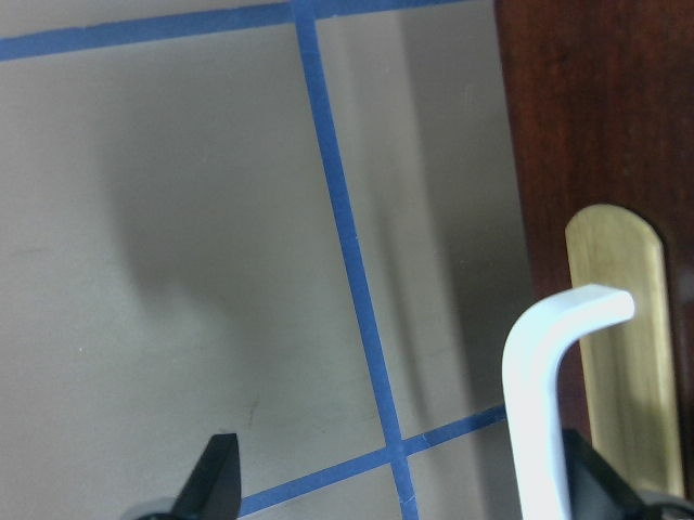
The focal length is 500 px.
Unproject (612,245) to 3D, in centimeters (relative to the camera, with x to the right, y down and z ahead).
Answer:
(7.0, -0.4, 13.4)

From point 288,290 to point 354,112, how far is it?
98 mm

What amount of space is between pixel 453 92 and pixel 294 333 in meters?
0.156

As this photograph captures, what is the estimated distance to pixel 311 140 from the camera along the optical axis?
254 mm

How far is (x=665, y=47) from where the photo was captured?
11.2cm

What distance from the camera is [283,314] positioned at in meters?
0.260

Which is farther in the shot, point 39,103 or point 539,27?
point 39,103

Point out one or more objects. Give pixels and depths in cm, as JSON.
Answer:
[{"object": "white handle", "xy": [541, 411], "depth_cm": 13.0}]

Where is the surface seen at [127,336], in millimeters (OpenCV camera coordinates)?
(-106, 35, 240)

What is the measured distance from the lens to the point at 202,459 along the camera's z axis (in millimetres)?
129

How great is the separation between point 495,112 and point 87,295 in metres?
0.231

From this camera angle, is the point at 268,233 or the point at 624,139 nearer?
the point at 624,139

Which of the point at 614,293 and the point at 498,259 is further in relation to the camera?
the point at 498,259

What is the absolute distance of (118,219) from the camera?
0.233 metres

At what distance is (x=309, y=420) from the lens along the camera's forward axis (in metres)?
0.271

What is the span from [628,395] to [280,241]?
0.554 ft

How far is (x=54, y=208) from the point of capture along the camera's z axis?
0.737 ft

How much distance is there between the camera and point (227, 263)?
9.81 inches
